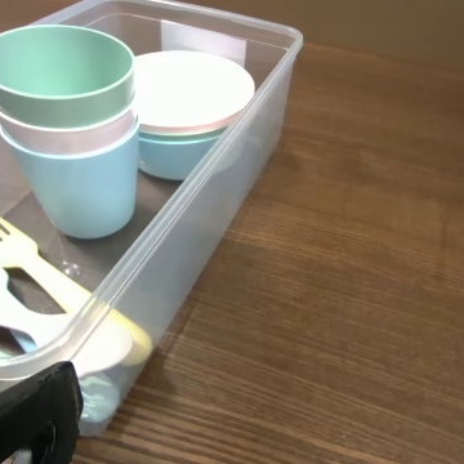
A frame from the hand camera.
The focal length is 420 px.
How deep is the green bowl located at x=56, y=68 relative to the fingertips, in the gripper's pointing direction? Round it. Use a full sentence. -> The forward distance from the fingertips along the gripper's axis to the green bowl is 0.20m.
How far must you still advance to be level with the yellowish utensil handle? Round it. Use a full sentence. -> The approach depth from the fingertips to the yellowish utensil handle is about 0.15m.
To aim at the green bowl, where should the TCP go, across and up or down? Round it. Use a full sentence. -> To aim the arm at the green bowl, jog it 0.15m to the left and 0.06m up.
